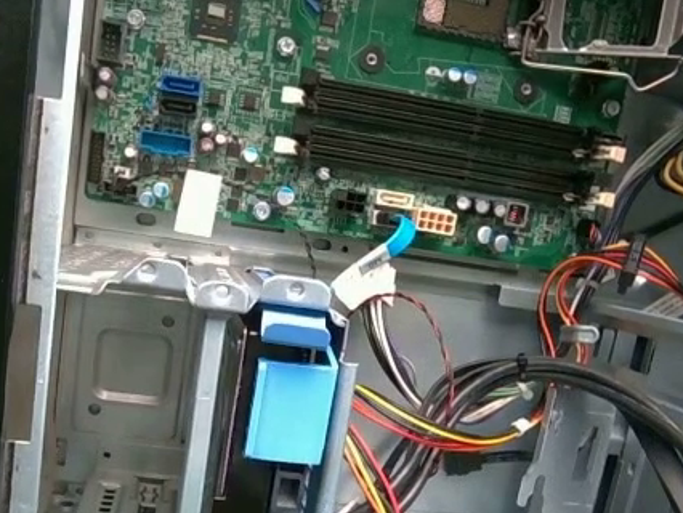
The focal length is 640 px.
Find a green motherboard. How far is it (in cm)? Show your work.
Position in the image: (249, 16)
Opposite edges: (98, 42), (617, 115)
Size in the image = √((617 − 98)² + (115 − 42)²) = 524 px
Real size ≈ 24.4 cm
Distance from the camera = focal length × real size / size in the image = 640 × 24.4 / 524 = 29.8 cm
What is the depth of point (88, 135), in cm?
28.6
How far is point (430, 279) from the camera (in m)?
0.32
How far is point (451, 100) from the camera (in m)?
0.29
